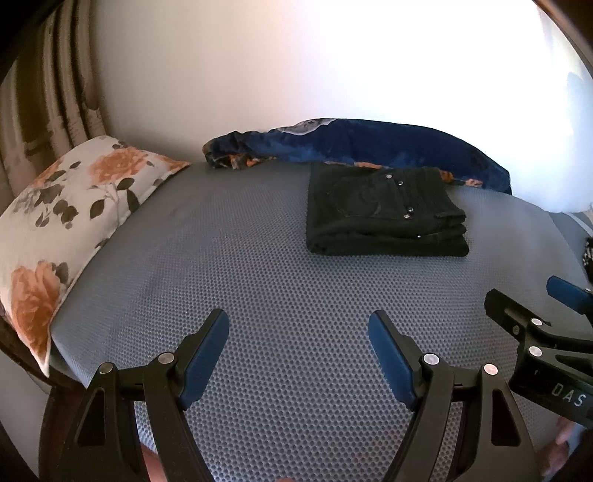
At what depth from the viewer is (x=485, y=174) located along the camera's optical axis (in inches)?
15.74

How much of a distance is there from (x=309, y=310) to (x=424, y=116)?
1.721 feet

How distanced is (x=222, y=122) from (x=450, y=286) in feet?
2.16

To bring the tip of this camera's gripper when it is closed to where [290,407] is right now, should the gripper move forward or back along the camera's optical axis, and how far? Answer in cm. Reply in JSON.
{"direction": "forward", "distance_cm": 4.4}

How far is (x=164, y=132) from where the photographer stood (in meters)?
0.59

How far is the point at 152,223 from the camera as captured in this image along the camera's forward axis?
39.3 cm

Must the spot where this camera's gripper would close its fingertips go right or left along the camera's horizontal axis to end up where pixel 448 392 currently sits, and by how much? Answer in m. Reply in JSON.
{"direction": "right", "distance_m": 0.049}

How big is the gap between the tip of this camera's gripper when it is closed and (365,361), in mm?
126

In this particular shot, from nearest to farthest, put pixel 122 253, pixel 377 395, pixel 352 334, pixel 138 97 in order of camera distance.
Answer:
pixel 377 395 → pixel 352 334 → pixel 122 253 → pixel 138 97

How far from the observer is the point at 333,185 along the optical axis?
380mm

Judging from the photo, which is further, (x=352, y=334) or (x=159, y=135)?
(x=159, y=135)

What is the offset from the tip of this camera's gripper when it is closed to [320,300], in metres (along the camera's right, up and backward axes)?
(0.027, -0.022, -0.128)

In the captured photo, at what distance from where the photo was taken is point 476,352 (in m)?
0.18

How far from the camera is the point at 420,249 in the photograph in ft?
0.94

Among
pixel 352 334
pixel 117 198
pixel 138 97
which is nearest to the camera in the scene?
pixel 352 334

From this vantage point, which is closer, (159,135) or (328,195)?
(328,195)

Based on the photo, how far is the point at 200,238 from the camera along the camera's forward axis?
0.35 m

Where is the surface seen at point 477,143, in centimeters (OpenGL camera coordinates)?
(48.0, 28.6, -41.4)

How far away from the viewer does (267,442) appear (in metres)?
0.15

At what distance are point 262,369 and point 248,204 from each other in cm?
29.5

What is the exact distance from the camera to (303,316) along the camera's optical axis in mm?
246

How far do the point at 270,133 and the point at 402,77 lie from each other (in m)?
0.35

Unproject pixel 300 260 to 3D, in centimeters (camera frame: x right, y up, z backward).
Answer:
(0.5, -1.3, -30.5)

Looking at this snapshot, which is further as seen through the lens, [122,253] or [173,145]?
[173,145]

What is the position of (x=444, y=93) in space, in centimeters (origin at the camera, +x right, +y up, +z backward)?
(35.6, 38.1, -36.6)

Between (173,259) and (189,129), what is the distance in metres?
0.49

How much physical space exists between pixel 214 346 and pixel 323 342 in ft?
0.51
